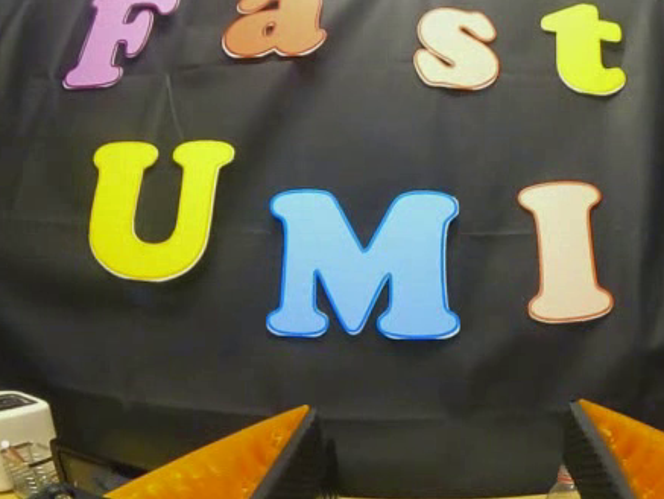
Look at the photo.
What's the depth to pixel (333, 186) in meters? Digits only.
0.885
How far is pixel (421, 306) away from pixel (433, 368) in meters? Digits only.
0.126
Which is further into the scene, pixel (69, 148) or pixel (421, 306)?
pixel (69, 148)
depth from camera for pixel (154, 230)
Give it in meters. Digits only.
0.924
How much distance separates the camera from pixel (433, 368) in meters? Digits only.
0.809
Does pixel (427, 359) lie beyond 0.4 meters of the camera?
Yes.
